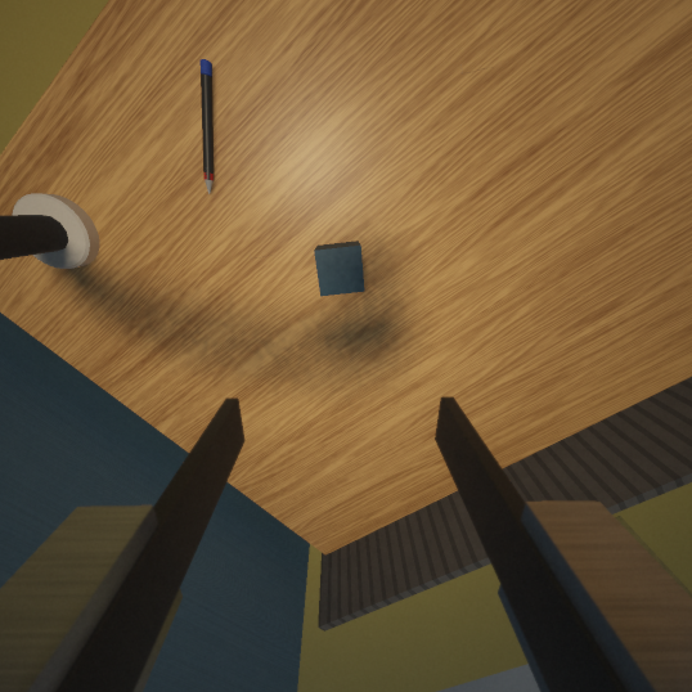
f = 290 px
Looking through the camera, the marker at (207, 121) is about 13 inches away.
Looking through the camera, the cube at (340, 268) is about 14 inches away.
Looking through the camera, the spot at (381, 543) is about 24 inches away.
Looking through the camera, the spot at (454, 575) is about 20 inches away.
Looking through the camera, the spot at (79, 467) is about 18 inches away.
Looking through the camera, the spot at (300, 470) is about 22 inches away.
